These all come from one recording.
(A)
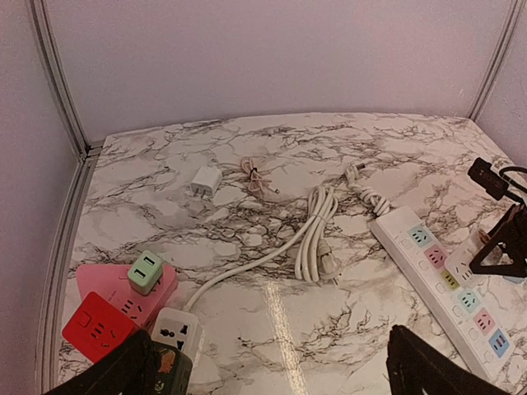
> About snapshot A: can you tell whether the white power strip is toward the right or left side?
Right.
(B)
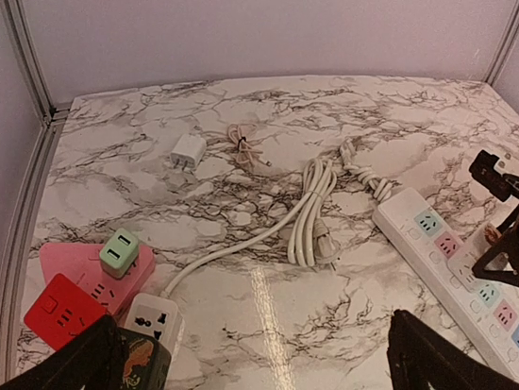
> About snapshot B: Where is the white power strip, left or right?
Right.
